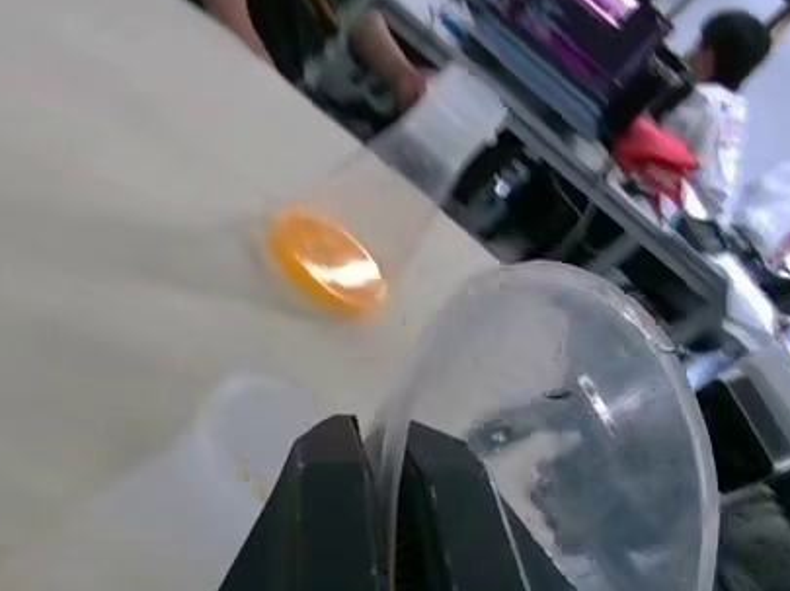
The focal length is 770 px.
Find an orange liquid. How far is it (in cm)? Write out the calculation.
Position in the image: (318, 256)
Edge pixels: (276, 219), (375, 307)
Apparent size = sqrt((375 - 276)**2 + (307 - 219)**2) = 132 px
Actual size ~ 9.3 cm
Depth = focal length * actual size / apparent size = 770 * 9.3 / 132 = 54.3 cm
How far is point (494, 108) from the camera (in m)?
0.481
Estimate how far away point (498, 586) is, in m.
0.066
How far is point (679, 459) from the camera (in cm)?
14.8
